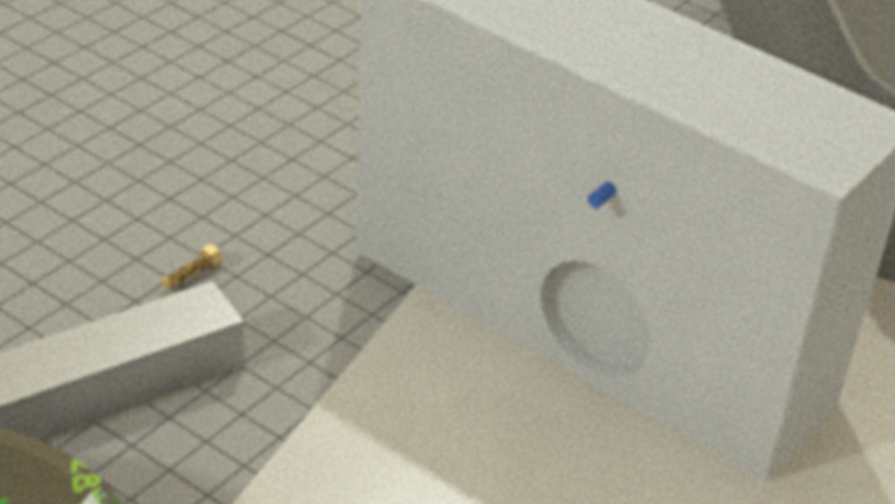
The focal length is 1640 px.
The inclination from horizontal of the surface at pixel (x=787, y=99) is 0 deg.
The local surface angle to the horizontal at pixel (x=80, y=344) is 0 deg.
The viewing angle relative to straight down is 51 deg.
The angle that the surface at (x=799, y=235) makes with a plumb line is 0 deg.
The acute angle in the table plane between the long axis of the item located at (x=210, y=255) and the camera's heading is 39 deg.
